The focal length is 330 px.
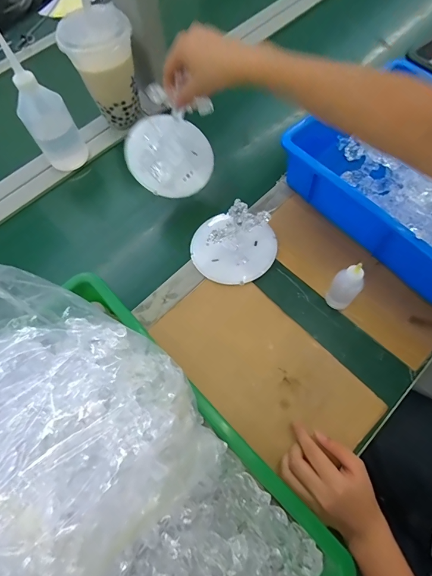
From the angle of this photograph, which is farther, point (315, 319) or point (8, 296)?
point (315, 319)

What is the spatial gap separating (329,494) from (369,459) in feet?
0.84

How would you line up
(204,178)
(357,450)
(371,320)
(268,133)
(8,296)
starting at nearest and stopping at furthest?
(8,296) → (357,450) → (371,320) → (204,178) → (268,133)

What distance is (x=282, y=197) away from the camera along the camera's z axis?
21.66 inches

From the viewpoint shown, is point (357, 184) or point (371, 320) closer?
point (371, 320)

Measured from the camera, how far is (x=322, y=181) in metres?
0.46

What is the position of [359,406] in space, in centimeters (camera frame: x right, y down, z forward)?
(17.8, 14.7, 41.6)

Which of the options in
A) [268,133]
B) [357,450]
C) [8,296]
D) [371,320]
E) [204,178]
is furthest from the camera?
[268,133]

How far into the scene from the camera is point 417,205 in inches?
16.48

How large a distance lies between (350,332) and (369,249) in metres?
0.13

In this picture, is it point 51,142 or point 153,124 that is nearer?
point 153,124

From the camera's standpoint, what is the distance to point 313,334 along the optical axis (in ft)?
1.49

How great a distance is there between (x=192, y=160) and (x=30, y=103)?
0.857ft

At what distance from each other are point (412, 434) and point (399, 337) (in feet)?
0.59

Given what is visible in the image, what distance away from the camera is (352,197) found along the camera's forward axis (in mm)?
432

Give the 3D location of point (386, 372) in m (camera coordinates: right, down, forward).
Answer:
(0.221, 0.109, 0.432)

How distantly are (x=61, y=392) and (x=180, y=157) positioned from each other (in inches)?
14.51

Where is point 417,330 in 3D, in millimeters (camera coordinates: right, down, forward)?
(274, 58, 452)

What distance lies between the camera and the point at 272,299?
477 mm

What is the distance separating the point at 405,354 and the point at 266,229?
0.26 meters

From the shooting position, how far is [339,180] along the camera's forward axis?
440 millimetres

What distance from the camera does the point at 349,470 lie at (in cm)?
36.5

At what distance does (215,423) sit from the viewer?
33.4cm
